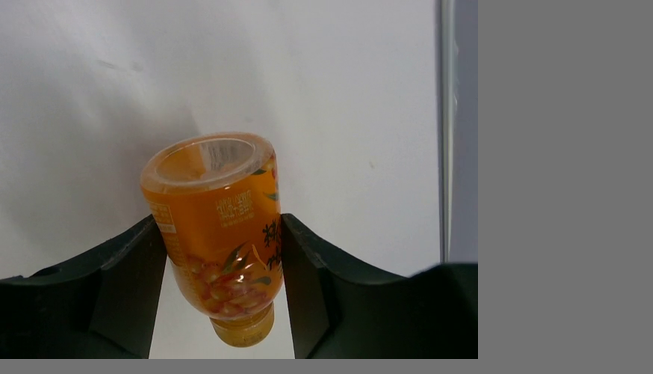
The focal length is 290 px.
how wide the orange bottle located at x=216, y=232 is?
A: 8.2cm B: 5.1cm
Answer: B
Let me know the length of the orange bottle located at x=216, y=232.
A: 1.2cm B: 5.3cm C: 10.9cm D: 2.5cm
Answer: C
